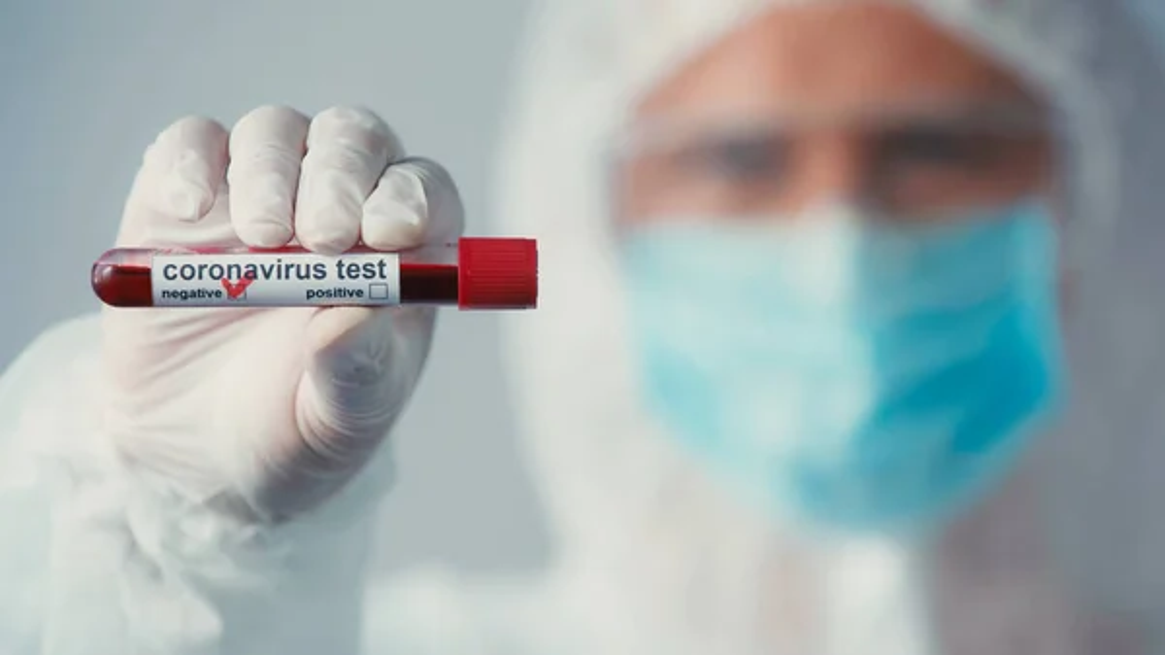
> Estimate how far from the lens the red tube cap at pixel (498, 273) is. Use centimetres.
about 43.0 cm
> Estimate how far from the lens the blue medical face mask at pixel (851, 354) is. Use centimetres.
about 57.3 cm
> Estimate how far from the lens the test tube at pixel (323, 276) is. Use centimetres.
about 43.3 cm
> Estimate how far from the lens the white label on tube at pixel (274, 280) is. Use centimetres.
about 43.2 cm
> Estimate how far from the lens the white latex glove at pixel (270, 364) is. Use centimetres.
about 49.7 cm
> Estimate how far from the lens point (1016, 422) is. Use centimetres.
about 58.7 cm
